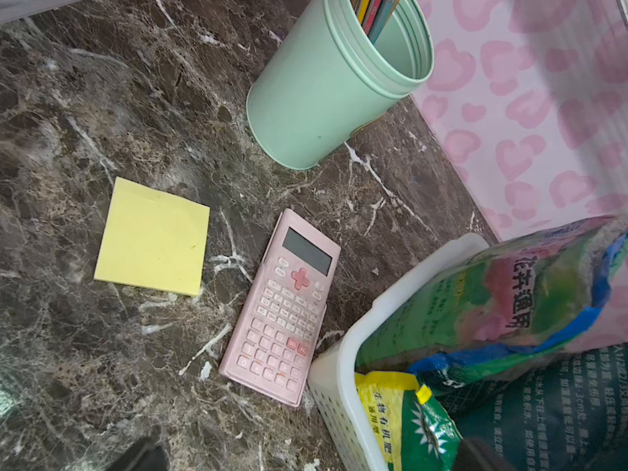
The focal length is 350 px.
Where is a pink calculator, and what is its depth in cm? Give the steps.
Pixel: (280, 310)
Opposite edges: (257, 391), (320, 232)
Apparent span = sqrt((320 - 257)^2 + (391 - 232)^2) = 171 px
Physical span: about 15.9 cm
Distance from the camera = focal length * physical span / apparent span = 350 * 15.9 / 171 = 32.5 cm
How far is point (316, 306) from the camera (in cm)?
34.4
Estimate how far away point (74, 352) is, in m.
0.236
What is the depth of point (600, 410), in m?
0.224
